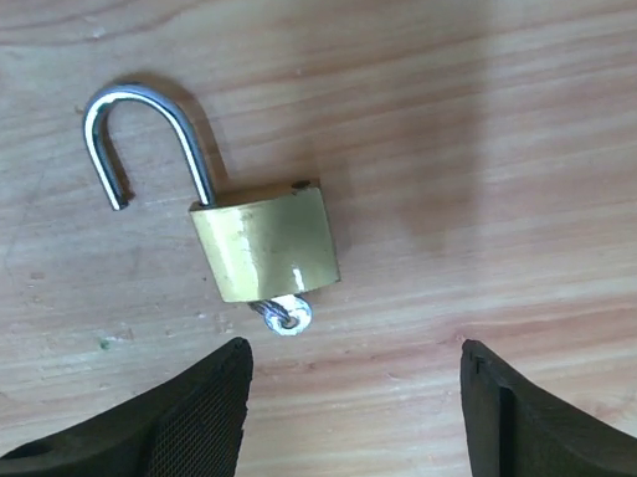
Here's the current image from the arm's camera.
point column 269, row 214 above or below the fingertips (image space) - Above.
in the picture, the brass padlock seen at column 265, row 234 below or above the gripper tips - Above.
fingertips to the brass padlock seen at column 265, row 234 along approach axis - 2.7 centimetres.
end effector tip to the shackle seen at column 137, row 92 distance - 8.8 centimetres.
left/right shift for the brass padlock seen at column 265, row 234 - Left 2.6 centimetres.
